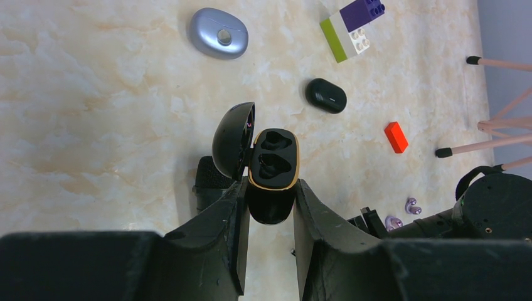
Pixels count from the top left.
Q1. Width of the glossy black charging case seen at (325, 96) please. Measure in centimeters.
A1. 3.7

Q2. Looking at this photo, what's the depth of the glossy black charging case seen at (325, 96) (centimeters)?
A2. 35.8

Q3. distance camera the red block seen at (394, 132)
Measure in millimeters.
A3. 454

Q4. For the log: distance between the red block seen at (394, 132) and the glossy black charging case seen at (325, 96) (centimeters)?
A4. 17.1

